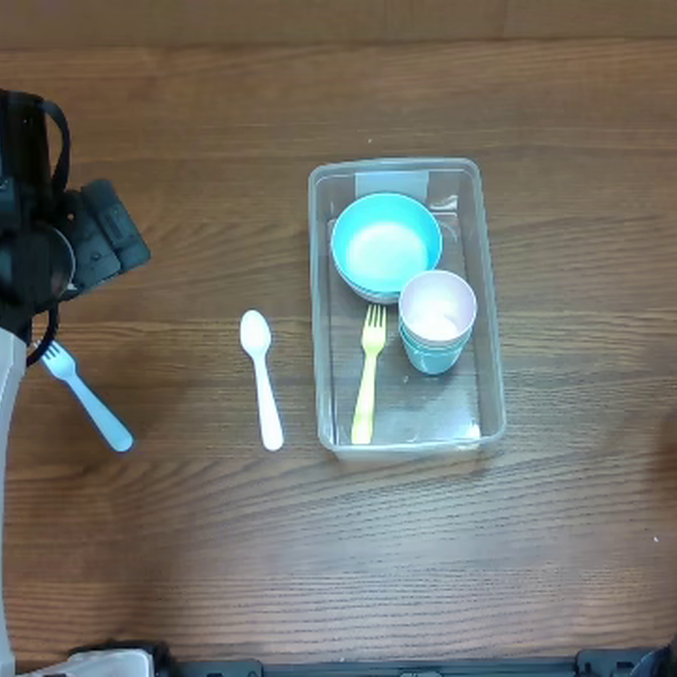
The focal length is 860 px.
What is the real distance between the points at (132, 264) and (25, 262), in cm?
18.6
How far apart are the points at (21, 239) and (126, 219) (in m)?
0.19
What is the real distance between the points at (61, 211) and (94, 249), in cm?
3.4
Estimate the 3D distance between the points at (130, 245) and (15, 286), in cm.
19.9
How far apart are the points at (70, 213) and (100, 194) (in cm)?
3.5
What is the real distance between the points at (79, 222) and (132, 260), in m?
0.05
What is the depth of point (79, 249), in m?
0.60
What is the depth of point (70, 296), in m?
0.61
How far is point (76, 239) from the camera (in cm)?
60.4
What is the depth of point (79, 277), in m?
0.61
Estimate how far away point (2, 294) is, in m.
0.43
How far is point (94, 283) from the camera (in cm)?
60.9
